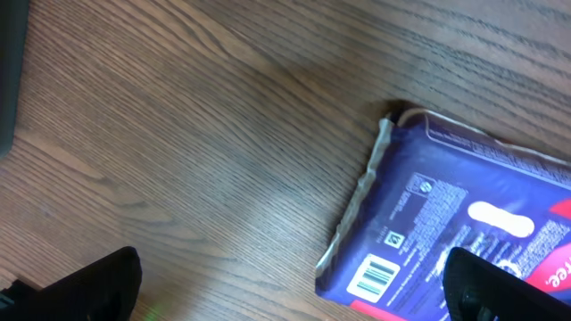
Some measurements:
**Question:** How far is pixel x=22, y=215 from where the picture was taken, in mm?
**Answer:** 291 mm

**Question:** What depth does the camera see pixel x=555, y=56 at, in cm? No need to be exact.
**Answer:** 16 cm

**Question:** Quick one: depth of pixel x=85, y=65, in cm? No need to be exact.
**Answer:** 22 cm

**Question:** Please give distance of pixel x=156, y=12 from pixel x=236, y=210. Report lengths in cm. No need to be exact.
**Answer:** 15 cm

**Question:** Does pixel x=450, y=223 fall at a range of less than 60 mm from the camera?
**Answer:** no

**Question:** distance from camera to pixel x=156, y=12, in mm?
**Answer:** 191 mm

